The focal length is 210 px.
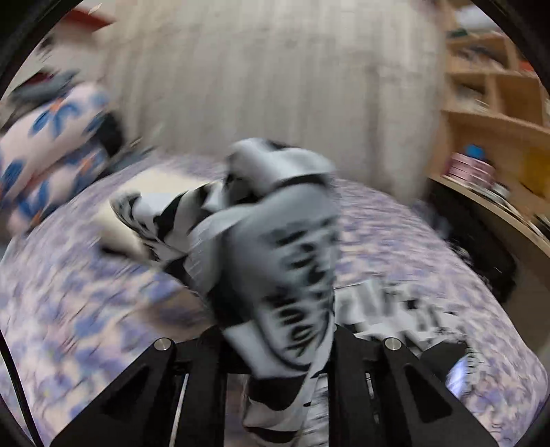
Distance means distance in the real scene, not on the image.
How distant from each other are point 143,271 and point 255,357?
32.4 centimetres

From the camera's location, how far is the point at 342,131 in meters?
1.137

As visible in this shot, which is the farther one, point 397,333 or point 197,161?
point 197,161

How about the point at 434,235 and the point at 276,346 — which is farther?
the point at 434,235

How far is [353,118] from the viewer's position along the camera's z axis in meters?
1.088

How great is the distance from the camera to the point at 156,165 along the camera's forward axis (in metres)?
0.875

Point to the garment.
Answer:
[275, 248]

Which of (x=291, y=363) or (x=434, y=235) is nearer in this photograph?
(x=291, y=363)

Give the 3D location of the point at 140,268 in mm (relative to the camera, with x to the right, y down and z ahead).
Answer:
(-232, 60, 311)

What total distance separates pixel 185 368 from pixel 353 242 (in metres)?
0.540

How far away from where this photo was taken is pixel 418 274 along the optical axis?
456 millimetres

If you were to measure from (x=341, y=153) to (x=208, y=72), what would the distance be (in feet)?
3.190

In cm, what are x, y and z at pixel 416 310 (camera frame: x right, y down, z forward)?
(28.4, 15.3, 33.0)

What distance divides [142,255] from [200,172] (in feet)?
2.094

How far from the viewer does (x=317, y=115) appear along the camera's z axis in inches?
43.07

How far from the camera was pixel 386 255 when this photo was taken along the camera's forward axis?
1.680 ft

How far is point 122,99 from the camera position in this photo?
85.7 cm

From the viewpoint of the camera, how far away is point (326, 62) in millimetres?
917
